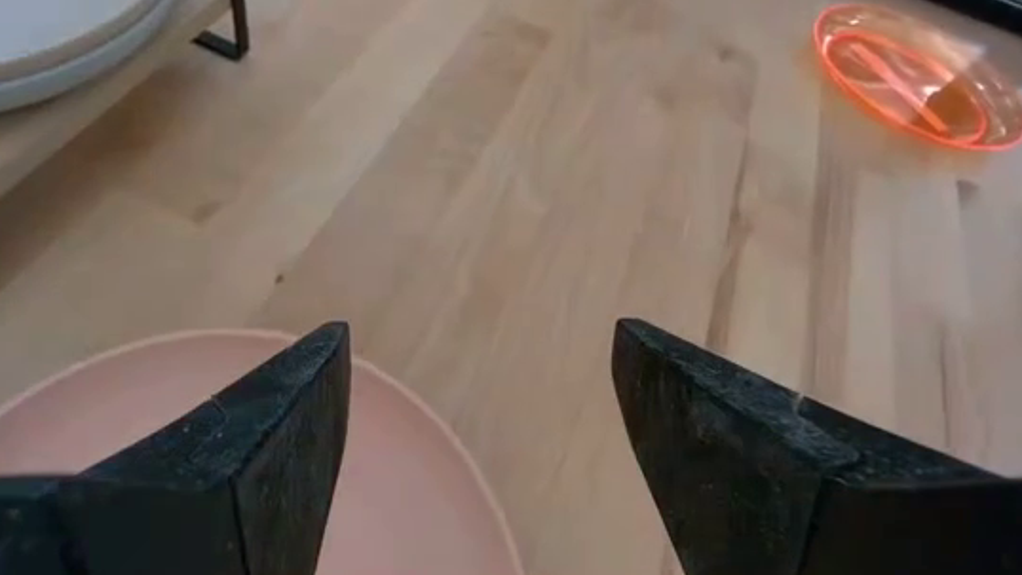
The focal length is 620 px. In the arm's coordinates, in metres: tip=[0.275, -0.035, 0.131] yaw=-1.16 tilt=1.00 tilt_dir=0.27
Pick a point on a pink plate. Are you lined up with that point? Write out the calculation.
Pink plate: pixel (416, 530)
Spot straight below the gripper: (374, 528)
Offset right in the picture ≈ 0.015 m
Offset up in the picture ≈ 0.000 m
Picture right, in the arm's axes = (cos(yaw), sin(yaw)) = (cos(-1.16), sin(-1.16)) = (0.399, -0.917)
Picture up, in the arm's axes = (-sin(yaw), cos(yaw)) = (0.917, 0.399)
Move = offset right × picture right + offset up × picture up = 0.015 × (0.399, -0.917) + 0.000 × (0.917, 0.399) = (0.006, -0.014) m
Target = tip + move = (0.275, -0.035) + (0.006, -0.014) = (0.281, -0.049) m
Length of the move = √(0.006² + (-0.014)²) = 0.015 m
Lined up (within 0.02 m)? 0.015 < 0.02, so yes
